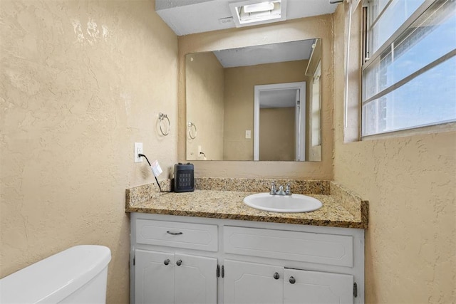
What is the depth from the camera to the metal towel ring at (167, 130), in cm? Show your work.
Edge pixels: (163, 113), (163, 136)
Actual size across the view ≈ 17.3 cm
Size in pixels = 136 - 113 = 23 px
Focal length ≈ 200 px
Distance = focal length · actual size / size in pixels = 200 · 17.3 / 23 = 150.4 cm
